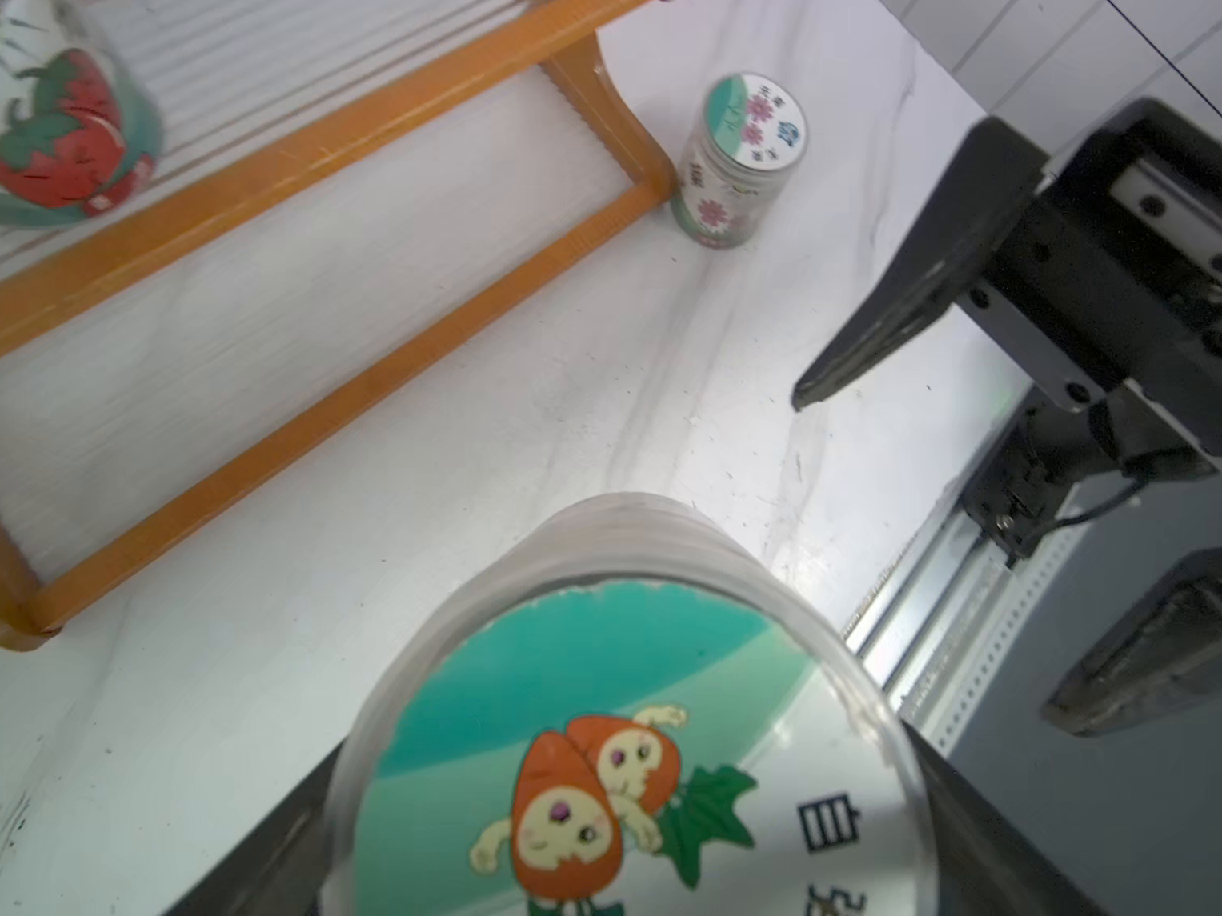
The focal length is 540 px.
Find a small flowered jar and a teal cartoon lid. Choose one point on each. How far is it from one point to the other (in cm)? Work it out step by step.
Small flowered jar: at (739, 172), depth ≈ 36.5 cm
Teal cartoon lid: at (598, 746), depth ≈ 6.6 cm
Offset in the image plane ≈ 22.0 cm
Depth offset = 36.5 − 6.6 = 29.9 cm
Total distance = √(offset in the image plane² + depth offset²) = √(22.0² + 29.9²) = 37.1 cm
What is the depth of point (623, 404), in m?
0.403
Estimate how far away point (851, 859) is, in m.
0.066
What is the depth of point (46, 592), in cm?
29.9
